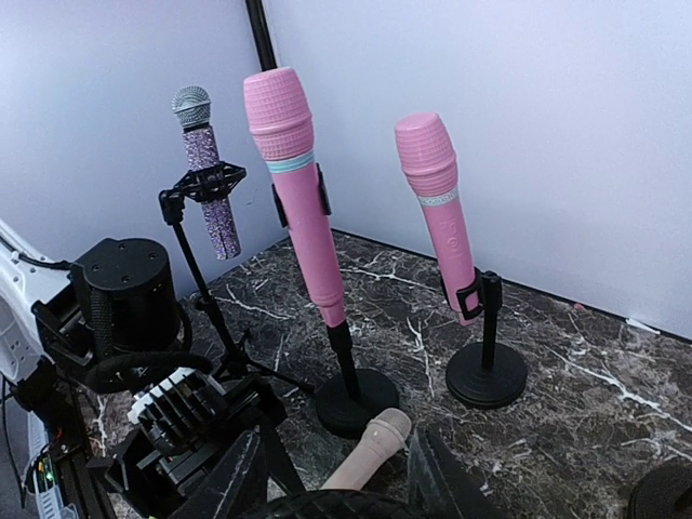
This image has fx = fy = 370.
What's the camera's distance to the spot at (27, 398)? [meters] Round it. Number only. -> 0.41
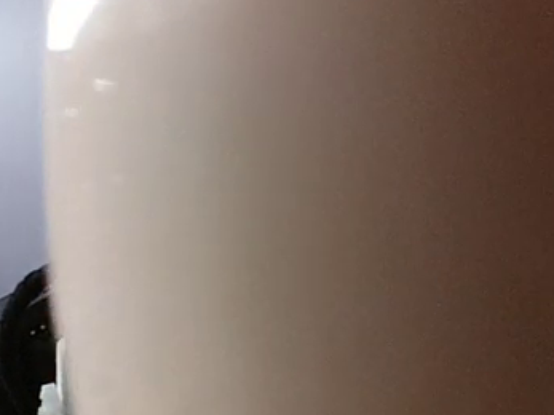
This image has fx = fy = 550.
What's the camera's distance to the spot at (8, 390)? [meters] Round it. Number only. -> 0.19
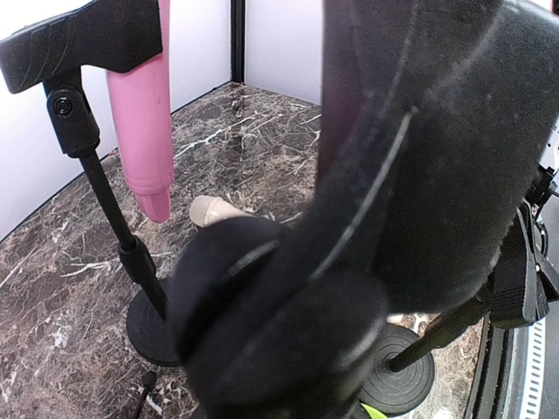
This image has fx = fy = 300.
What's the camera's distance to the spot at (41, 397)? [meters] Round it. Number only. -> 0.23
